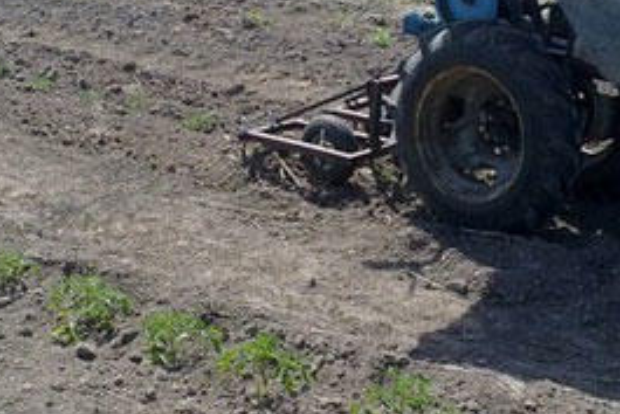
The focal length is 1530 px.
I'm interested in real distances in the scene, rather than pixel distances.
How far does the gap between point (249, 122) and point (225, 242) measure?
1947mm

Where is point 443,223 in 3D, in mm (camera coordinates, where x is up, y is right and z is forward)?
(-82, 672, 7702)

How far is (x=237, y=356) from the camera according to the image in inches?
243

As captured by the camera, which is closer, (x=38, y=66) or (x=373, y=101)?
(x=373, y=101)

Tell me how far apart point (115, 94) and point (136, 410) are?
4632 mm

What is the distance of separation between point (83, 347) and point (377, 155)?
235 centimetres

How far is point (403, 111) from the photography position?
7645 millimetres

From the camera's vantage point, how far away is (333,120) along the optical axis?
27.5 ft

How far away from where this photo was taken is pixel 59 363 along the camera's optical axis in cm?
629

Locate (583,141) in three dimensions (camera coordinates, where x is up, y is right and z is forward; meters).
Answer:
(0.33, 1.37, 7.60)

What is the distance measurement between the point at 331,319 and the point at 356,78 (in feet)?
12.8

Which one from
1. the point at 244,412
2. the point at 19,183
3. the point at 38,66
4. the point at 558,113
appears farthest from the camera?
the point at 38,66

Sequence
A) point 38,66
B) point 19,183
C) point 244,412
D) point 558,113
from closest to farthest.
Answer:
point 244,412 → point 558,113 → point 19,183 → point 38,66

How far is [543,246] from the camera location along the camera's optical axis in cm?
731

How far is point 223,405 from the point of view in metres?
5.92

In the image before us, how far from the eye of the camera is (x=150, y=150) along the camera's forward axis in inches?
358

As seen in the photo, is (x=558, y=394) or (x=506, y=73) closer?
(x=558, y=394)

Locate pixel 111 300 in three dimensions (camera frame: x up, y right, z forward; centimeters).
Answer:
(-41, -88, 674)

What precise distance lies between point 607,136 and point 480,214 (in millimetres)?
796

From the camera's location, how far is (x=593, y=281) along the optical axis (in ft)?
23.0

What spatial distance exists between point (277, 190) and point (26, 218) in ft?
4.53

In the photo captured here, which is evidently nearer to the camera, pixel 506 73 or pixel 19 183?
pixel 506 73

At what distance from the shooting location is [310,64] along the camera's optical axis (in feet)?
35.2
